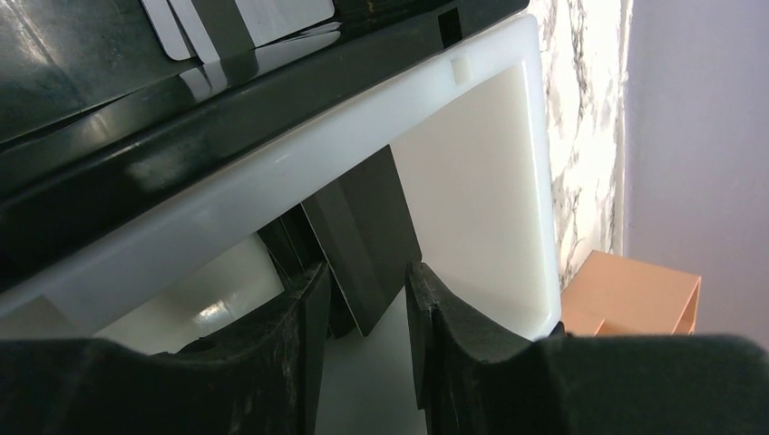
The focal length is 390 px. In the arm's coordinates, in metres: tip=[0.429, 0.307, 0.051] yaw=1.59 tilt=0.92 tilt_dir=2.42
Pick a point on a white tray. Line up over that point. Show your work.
White tray: at (491, 154)
Where the gripper would land: (344, 258)
Error right in the picture ≈ 0.024 m
Error up in the picture ≈ 0.044 m
Picture right, in the arm's axes = (cos(yaw), sin(yaw)) = (cos(1.59), sin(1.59)) = (-0.019, 1.000)
Picture up, in the arm's axes = (-sin(yaw), cos(yaw)) = (-1.000, -0.019)
Move = error right × picture right + error up × picture up = 0.024 × (-0.019, 1.000) + 0.044 × (-1.000, -0.019) = (-0.044, 0.023) m
Target = tip + move = (0.429, 0.307) + (-0.044, 0.023) = (0.385, 0.330) m
Distance to move = √((-0.044)² + 0.023²) = 0.050 m
Lined up before the move (within 0.02 m)? 0.050 ≥ 0.02, so no
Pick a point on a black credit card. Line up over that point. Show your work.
Black credit card: at (367, 236)
Where the gripper would land: (344, 258)
Error right in the picture ≈ 0.012 m
Error up in the picture ≈ 0.007 m
Picture right, in the arm's axes = (cos(yaw), sin(yaw)) = (cos(1.59), sin(1.59)) = (-0.019, 1.000)
Picture up, in the arm's axes = (-sin(yaw), cos(yaw)) = (-1.000, -0.019)
Move = error right × picture right + error up × picture up = 0.012 × (-0.019, 1.000) + 0.007 × (-1.000, -0.019) = (-0.007, 0.012) m
Target = tip + move = (0.429, 0.307) + (-0.007, 0.012) = (0.422, 0.319) m
Distance to move = √((-0.007)² + 0.012²) = 0.014 m
Lined up before the move (within 0.02 m)? 0.014 < 0.02, so yes
